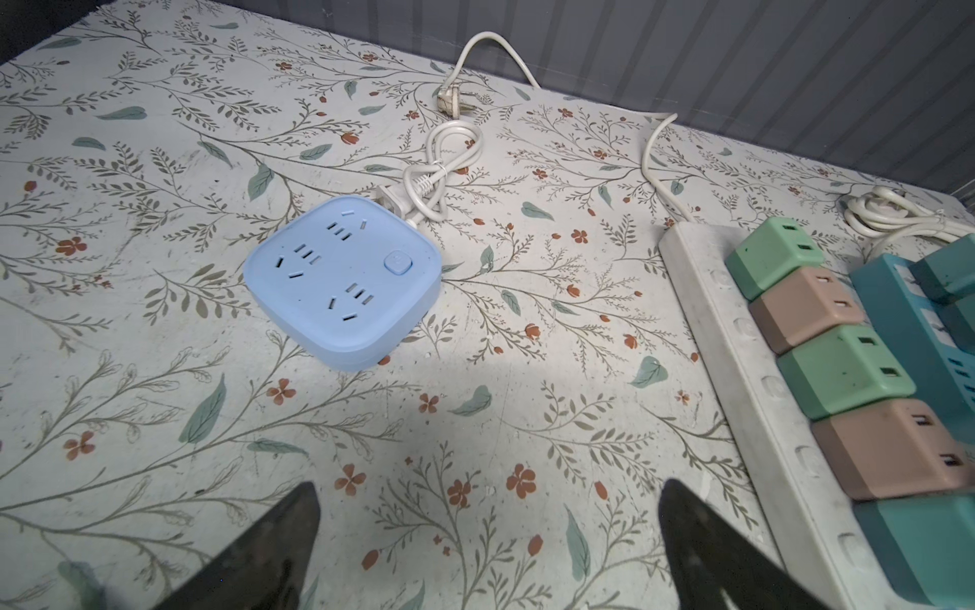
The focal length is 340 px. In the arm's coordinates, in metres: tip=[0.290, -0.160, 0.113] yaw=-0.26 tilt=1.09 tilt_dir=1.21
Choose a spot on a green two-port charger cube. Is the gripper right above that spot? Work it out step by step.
Green two-port charger cube: at (777, 248)
Going straight down, the gripper lands at: (447, 531)
Error right in the image ≈ 0.215 m
Error up in the image ≈ 0.155 m
Image right, in the arm's axes = (cos(yaw), sin(yaw)) = (cos(-0.26), sin(-0.26)) = (0.966, -0.257)
Image up, in the arm's axes = (-sin(yaw), cos(yaw)) = (0.257, 0.966)
Move = error right × image right + error up × image up = 0.215 × (0.966, -0.257) + 0.155 × (0.257, 0.966) = (0.248, 0.094) m
Target = tip + move = (0.290, -0.160) + (0.248, 0.094) = (0.538, -0.066) m
Distance to move = √(0.248² + 0.094²) = 0.265 m
Lined up (within 0.02 m)? 0.265 ≥ 0.02, so no
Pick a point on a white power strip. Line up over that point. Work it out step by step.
White power strip: at (824, 549)
Going straight down, the gripper lands at: (447, 531)
Error right in the image ≈ 0.198 m
Error up in the image ≈ -0.008 m
Image right, in the arm's axes = (cos(yaw), sin(yaw)) = (cos(-0.26), sin(-0.26)) = (0.966, -0.257)
Image up, in the arm's axes = (-sin(yaw), cos(yaw)) = (0.257, 0.966)
Move = error right × image right + error up × image up = 0.198 × (0.966, -0.257) + (-0.008) × (0.257, 0.966) = (0.189, -0.059) m
Target = tip + move = (0.290, -0.160) + (0.189, -0.059) = (0.479, -0.219) m
Distance to move = √(0.189² + (-0.059)²) = 0.198 m
Lined up before moving (within 0.02 m)? 0.198 ≥ 0.02, so no
